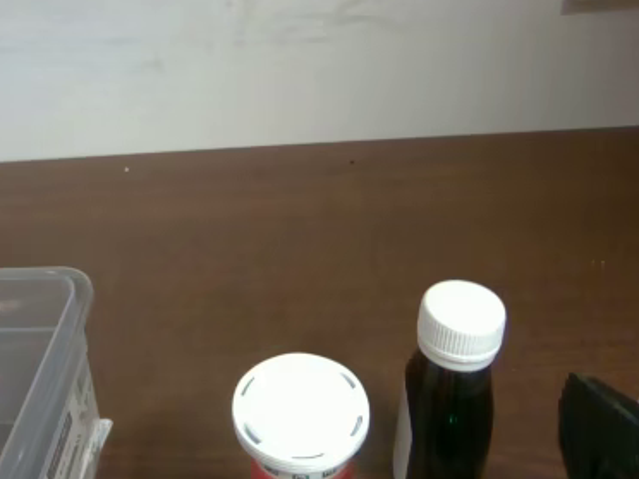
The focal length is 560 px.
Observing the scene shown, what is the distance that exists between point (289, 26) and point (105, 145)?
0.24 meters

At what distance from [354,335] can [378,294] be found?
4.7 centimetres

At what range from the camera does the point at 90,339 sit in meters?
0.35

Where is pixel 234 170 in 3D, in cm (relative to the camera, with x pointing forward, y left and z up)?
(56.1, 8.8, 7.0)

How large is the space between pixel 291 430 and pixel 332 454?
0.01 meters

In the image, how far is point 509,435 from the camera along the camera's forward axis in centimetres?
30.3

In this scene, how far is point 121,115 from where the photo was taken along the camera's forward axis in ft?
1.90

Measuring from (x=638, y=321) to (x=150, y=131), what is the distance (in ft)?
1.54

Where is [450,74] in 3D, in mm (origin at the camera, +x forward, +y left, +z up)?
(606, -137, 176)

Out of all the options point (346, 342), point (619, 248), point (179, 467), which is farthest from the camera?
point (619, 248)

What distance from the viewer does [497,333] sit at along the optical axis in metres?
0.21

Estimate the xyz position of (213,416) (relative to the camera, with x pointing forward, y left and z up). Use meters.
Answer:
(0.305, 0.058, -0.097)

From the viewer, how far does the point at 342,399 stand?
142 millimetres

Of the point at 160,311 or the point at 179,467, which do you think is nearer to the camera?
the point at 179,467

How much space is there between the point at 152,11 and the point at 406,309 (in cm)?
38.2

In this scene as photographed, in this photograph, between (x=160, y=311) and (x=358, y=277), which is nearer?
(x=160, y=311)

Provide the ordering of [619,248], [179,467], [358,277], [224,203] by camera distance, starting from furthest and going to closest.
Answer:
[224,203] → [619,248] → [358,277] → [179,467]

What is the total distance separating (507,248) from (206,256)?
0.763 feet

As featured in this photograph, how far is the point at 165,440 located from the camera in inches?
11.42

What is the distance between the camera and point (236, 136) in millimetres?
609

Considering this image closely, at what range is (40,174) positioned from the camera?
0.56 metres

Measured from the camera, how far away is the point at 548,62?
61.4 centimetres

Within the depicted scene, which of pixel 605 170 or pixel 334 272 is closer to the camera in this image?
pixel 334 272
